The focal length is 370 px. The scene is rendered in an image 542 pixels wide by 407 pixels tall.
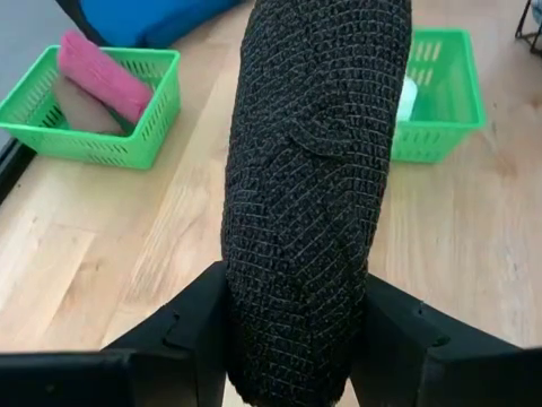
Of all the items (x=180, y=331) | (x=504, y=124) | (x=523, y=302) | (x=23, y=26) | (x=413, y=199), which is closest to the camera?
(x=180, y=331)

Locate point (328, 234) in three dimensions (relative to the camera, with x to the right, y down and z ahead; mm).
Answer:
(12, 7, 82)

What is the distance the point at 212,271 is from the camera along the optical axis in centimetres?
9.5

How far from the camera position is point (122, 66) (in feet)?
1.173

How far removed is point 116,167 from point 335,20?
306 millimetres

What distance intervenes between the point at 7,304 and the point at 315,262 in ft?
0.998

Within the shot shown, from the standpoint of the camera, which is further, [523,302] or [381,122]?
[523,302]

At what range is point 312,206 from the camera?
8.3 cm

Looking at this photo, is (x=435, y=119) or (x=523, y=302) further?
(x=435, y=119)

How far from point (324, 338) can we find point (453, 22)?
17.62 inches

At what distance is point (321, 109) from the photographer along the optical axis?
84 millimetres

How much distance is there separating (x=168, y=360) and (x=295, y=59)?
0.070m

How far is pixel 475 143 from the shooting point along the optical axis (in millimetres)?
324

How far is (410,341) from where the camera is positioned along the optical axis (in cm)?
6.4

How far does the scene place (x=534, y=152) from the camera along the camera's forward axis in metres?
0.314

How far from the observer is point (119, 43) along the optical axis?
1.295 ft

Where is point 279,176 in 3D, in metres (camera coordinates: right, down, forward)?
(0.002, -0.006, 0.084)
